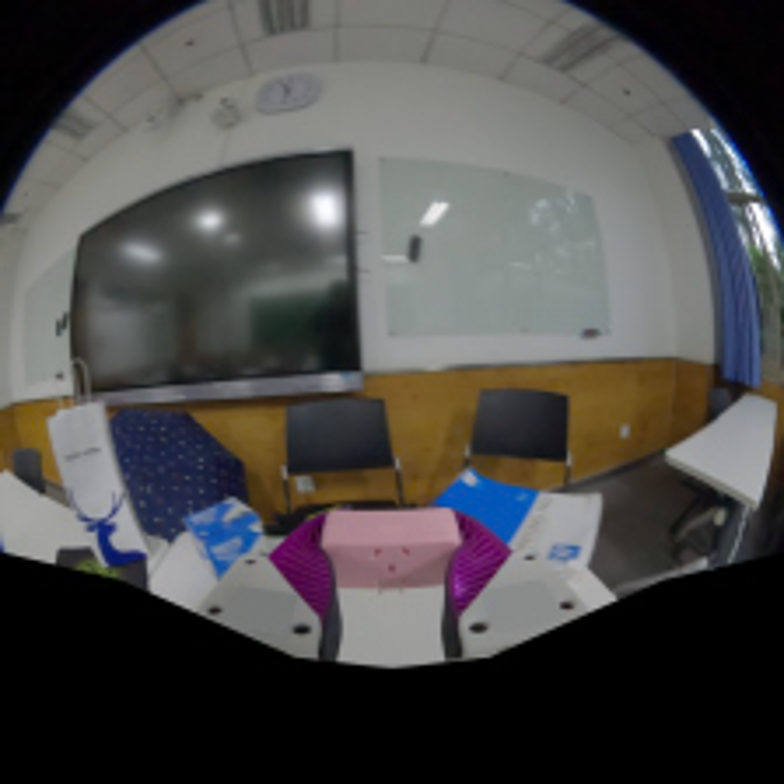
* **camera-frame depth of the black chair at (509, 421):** 126.7 centimeters.
